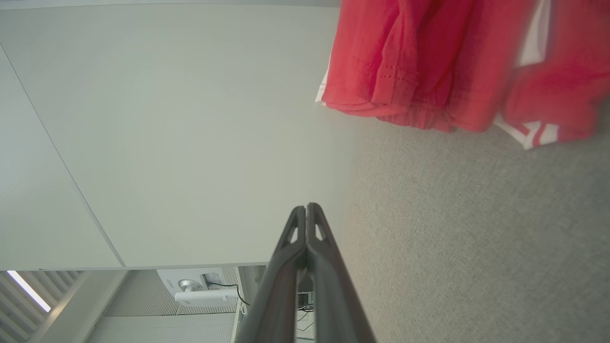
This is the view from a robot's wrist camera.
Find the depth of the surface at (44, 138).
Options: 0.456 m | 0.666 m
0.666 m
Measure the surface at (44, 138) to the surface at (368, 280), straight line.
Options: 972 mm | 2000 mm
972 mm
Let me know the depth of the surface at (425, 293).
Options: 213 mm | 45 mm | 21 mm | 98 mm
213 mm
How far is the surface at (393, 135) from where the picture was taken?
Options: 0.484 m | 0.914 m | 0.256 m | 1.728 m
0.256 m
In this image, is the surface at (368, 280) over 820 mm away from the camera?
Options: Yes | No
No
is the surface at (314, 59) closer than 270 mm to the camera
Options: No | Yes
No
